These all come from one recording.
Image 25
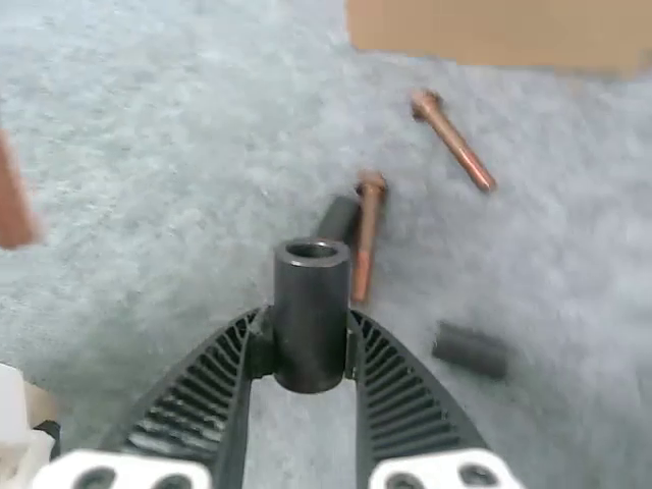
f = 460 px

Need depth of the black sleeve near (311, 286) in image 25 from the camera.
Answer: about 11.1 centimeters
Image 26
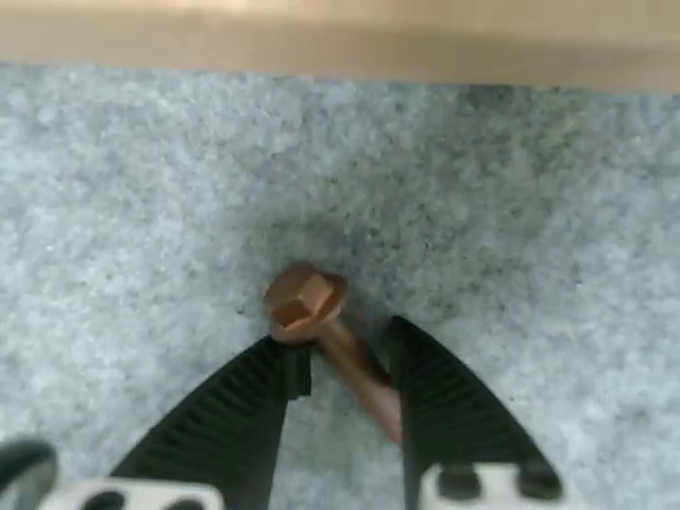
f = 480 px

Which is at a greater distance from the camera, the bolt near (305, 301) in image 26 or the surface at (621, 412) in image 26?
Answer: the surface at (621, 412) in image 26
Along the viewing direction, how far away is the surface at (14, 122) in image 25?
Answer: about 33.9 centimeters
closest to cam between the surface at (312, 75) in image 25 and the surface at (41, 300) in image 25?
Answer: the surface at (41, 300) in image 25
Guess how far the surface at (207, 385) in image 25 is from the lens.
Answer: about 9.7 centimeters
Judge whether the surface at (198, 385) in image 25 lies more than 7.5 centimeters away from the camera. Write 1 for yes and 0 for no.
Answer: 1
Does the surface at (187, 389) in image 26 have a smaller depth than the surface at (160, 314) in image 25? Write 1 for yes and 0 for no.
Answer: 1
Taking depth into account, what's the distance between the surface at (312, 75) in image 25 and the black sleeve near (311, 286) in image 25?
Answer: about 24.9 centimeters
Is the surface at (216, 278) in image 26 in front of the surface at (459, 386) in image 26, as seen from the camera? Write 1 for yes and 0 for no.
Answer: 0
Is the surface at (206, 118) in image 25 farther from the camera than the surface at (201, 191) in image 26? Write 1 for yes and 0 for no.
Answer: 1
